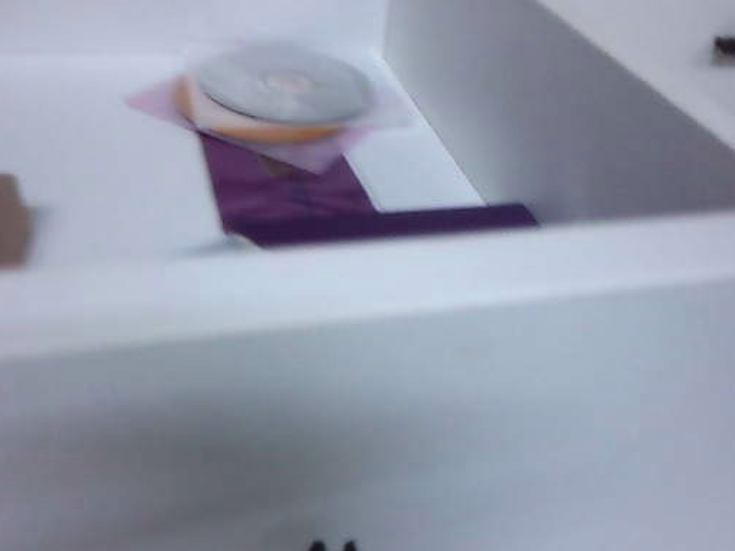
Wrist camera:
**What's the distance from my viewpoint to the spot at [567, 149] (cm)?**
29.8 centimetres

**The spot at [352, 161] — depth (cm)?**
40.6 centimetres

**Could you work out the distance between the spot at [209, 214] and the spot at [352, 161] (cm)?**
10.2 centimetres

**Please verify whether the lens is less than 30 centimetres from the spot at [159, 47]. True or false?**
false

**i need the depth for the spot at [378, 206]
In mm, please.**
369 millimetres

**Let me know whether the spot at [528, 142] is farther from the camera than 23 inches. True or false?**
false

